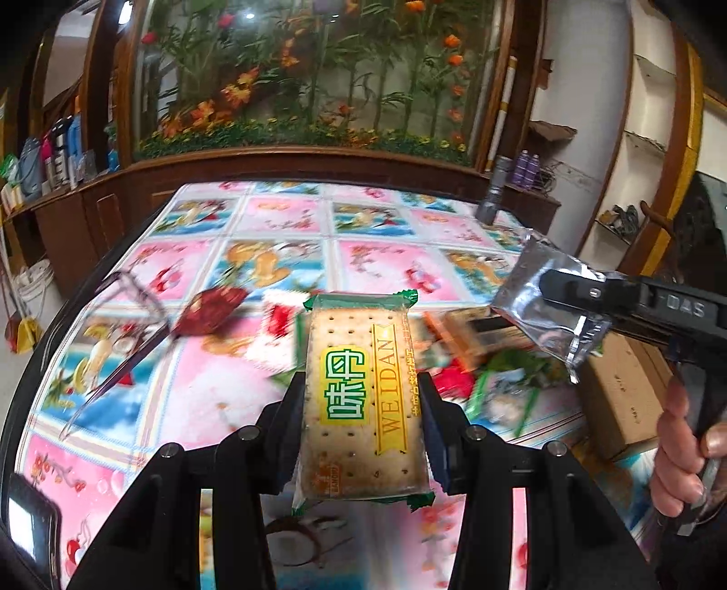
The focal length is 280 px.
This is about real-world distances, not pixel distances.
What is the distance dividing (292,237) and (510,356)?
29.4cm

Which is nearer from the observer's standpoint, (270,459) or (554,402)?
(270,459)

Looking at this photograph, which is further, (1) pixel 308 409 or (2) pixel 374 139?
(2) pixel 374 139

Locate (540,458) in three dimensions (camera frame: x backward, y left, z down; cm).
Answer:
(-6.4, -5.5, 4.7)

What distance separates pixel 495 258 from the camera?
0.408 meters

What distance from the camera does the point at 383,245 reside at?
1.223 feet

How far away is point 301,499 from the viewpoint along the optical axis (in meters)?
0.081

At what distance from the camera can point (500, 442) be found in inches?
2.76

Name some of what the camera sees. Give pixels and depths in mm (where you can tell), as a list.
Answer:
- floral tablecloth (291, 254): 324 mm
- wooden planter cabinet (296, 168): 1094 mm
- phone (27, 522)
- WEIDAN cracker pack (361, 400): 105 mm
- red wrapper (209, 311): 190 mm

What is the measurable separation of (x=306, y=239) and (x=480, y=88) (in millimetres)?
1468

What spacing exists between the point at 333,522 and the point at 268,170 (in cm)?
124.3

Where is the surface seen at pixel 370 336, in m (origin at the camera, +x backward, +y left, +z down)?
(-0.125, -0.003, 0.014)

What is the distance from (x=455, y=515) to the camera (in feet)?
0.418

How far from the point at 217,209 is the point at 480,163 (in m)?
1.395

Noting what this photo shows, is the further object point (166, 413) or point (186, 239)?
point (186, 239)

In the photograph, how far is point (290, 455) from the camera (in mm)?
81

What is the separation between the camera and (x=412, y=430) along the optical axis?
0.097m

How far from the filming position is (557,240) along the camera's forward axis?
144.2 cm
